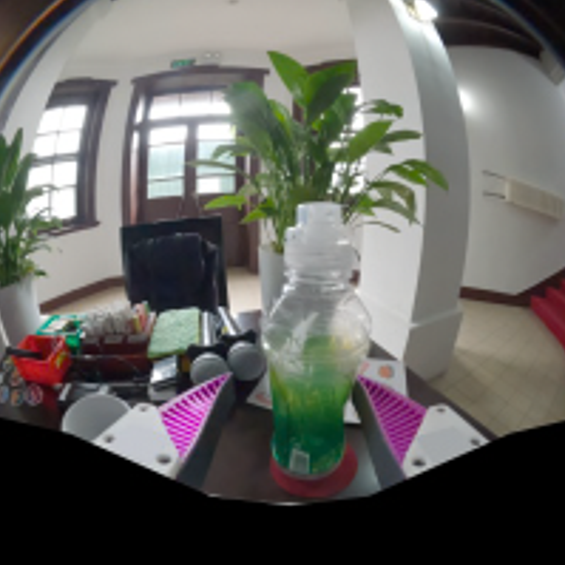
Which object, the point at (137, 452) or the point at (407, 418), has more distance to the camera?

Given the point at (137, 452) and the point at (407, 418), the farther one from the lens is the point at (407, 418).

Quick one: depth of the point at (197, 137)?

From the look of it, the point at (197, 137) is 2.93 m from the camera.

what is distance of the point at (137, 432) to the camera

From the lens, the point at (137, 432) is about 0.07 m away.

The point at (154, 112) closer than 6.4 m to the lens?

Yes.

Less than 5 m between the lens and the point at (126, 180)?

Yes.

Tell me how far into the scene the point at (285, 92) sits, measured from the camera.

Along the camera's viewing axis, the point at (285, 92) is 2.80 m out.

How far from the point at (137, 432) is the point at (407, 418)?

From the point at (407, 418) to the point at (137, 432) it is 0.11 m.

